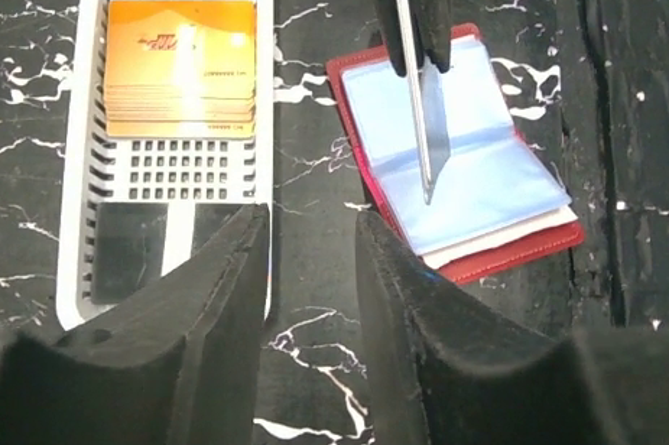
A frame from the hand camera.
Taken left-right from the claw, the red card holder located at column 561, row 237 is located 13.9 centimetres right.
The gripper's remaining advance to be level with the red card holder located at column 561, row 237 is 10.4 centimetres.
